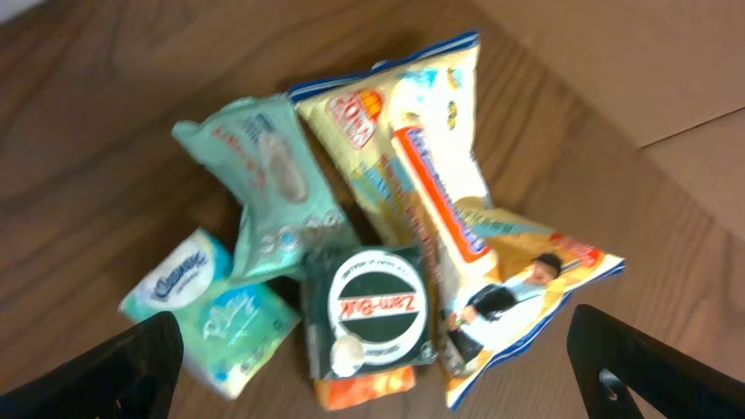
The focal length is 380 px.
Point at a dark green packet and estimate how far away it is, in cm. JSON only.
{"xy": [366, 304], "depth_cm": 19.0}
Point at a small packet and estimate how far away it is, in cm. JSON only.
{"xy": [236, 320], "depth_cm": 19.2}
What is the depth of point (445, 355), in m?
0.21
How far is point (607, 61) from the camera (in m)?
0.33
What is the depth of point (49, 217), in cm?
20.9
